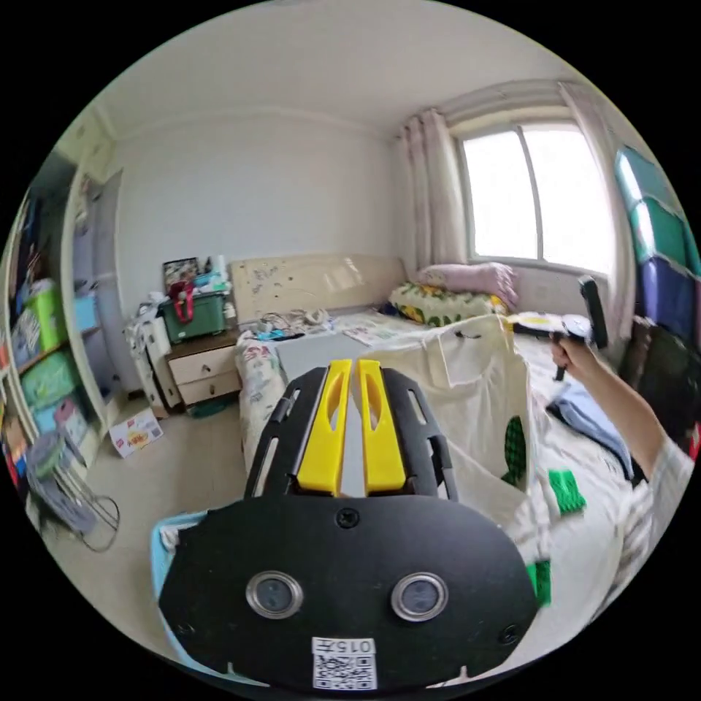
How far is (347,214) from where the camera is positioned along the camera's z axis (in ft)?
9.024

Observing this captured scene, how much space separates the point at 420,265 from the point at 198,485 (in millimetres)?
3930

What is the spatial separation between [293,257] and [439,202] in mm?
2333

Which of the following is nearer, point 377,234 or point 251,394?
point 251,394

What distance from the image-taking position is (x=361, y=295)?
320.3 centimetres

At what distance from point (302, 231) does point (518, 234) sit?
10.134ft

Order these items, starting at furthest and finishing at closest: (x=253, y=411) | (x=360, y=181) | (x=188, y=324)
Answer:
(x=360, y=181) → (x=188, y=324) → (x=253, y=411)

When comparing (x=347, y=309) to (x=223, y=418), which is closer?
(x=223, y=418)

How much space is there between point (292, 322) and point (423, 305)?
5.048ft

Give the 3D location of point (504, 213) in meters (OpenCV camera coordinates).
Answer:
(2.178, -2.050, 2.003)

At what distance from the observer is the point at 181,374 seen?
5.310ft

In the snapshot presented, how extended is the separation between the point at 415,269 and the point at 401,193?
4.644 ft

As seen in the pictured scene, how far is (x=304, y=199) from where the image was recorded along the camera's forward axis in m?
2.404

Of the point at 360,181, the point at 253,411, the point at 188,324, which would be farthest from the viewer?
the point at 360,181

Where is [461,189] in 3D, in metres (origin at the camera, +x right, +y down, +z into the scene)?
(1.727, -2.636, 2.296)

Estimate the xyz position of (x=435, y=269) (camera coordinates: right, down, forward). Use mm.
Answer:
(1094, -1150, 2421)

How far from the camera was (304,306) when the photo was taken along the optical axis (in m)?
2.796

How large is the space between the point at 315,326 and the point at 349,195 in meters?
2.286

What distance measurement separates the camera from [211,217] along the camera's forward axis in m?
1.913

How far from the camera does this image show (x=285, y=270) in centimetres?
258.0

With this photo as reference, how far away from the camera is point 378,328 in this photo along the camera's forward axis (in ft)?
7.133

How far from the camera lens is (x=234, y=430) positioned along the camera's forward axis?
1.672 metres

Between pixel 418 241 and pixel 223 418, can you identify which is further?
pixel 418 241
